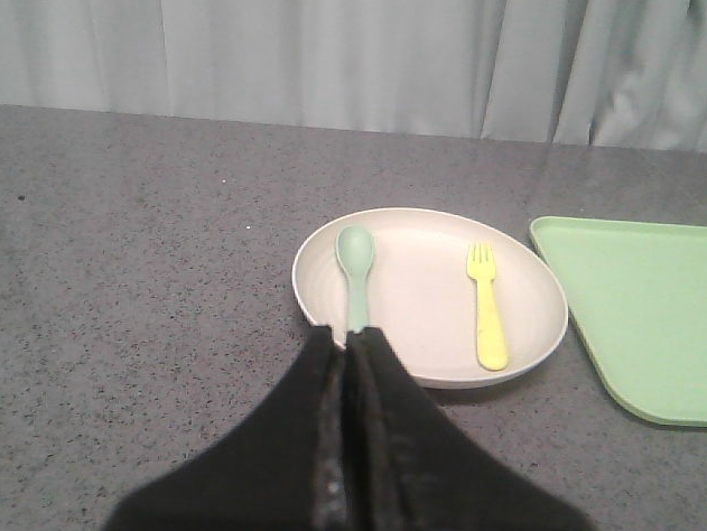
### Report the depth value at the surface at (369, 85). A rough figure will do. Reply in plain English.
Seen from the camera, the surface at (369, 85) lies at a depth of 0.76 m.

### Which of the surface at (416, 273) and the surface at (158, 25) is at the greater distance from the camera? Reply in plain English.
Of the surface at (416, 273) and the surface at (158, 25), the camera is farther from the surface at (158, 25).

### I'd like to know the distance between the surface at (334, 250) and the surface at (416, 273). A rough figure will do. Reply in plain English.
The vector from the surface at (334, 250) to the surface at (416, 273) has a length of 0.08 m.

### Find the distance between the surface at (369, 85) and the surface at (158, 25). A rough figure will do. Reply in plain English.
The 3D distance between the surface at (369, 85) and the surface at (158, 25) comes to 0.28 m.

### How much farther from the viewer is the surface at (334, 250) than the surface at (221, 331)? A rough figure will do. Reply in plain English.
The distance from the camera to the surface at (334, 250) minus the distance to the surface at (221, 331) comes out to 0.07 m.

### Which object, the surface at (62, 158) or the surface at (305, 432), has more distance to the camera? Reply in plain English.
For the surface at (62, 158) versus the surface at (305, 432), the deeper object is the surface at (62, 158).

